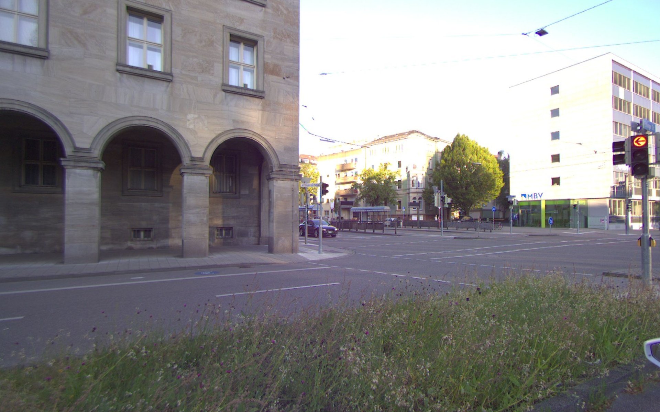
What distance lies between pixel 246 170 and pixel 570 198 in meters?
46.2

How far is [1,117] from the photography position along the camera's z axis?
12.9 m

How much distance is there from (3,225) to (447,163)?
5502cm

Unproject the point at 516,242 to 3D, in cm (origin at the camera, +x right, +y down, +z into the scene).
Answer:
(1047, 185, 1931)

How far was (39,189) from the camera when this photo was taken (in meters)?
13.4

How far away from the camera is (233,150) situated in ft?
56.9

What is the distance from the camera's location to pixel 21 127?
13.2m

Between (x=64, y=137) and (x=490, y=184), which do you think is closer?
(x=64, y=137)

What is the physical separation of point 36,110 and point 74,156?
1661mm

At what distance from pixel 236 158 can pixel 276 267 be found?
8.16 meters

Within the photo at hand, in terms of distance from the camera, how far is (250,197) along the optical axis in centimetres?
1776

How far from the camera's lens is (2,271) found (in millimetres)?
9411

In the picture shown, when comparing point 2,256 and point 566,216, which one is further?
point 566,216

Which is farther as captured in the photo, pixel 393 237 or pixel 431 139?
pixel 431 139

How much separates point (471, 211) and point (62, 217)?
244ft

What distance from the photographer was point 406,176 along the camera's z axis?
6405 centimetres

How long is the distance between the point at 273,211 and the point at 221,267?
13.6 feet

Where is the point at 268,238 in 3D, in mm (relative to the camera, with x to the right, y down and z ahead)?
(-2842, 1299, 15029)

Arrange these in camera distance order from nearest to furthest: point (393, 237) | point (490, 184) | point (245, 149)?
1. point (245, 149)
2. point (393, 237)
3. point (490, 184)

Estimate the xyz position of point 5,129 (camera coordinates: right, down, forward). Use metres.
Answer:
(-12.53, -2.89, 12.97)

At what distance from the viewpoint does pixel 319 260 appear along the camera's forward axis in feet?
42.8

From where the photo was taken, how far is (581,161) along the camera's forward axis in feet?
156

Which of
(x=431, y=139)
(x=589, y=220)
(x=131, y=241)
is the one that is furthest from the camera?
(x=431, y=139)
